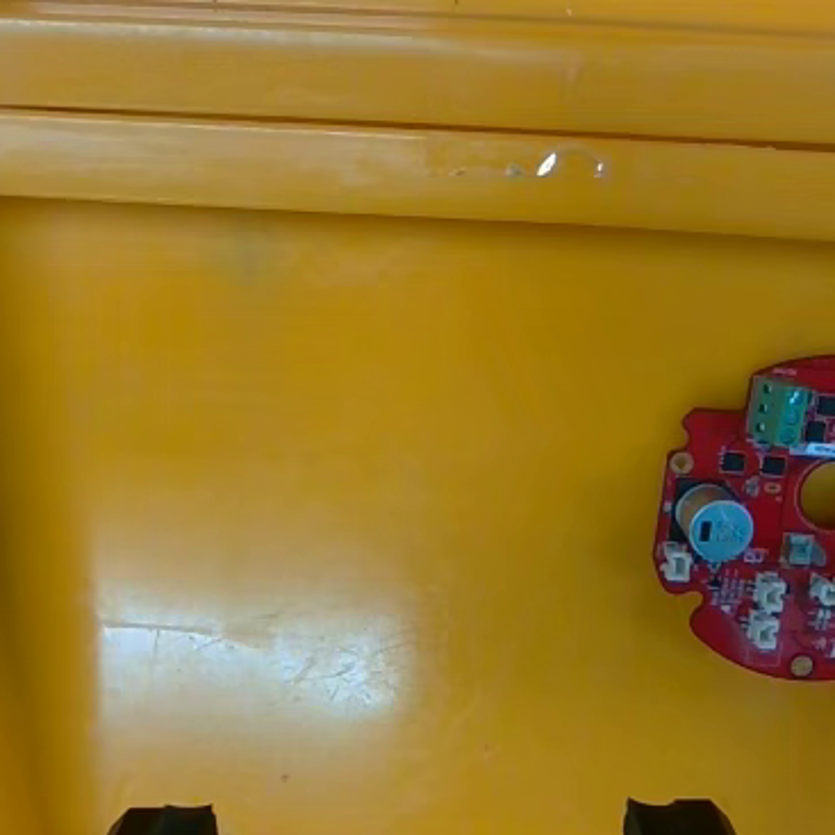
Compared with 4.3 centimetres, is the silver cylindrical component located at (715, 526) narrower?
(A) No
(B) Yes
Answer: B
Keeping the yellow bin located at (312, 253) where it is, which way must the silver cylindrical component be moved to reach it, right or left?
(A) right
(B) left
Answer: B
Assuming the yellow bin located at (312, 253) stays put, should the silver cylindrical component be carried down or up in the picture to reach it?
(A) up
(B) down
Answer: A
